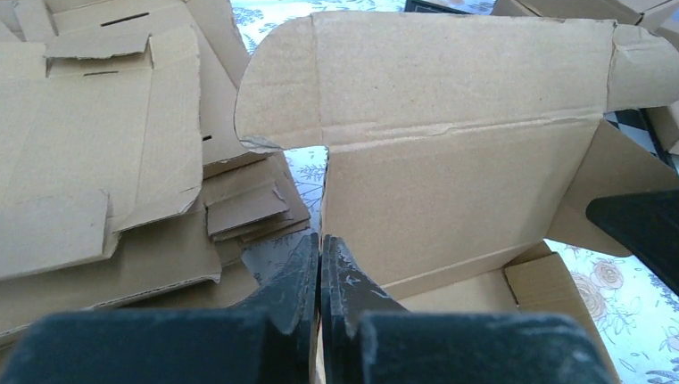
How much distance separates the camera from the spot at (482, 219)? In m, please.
0.22

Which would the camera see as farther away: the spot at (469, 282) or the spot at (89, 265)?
spot at (469, 282)

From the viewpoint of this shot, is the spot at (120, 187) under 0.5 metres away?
Yes.

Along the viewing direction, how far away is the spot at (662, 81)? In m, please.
0.21

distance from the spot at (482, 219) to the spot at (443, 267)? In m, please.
0.04

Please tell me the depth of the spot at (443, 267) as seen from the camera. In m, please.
0.24

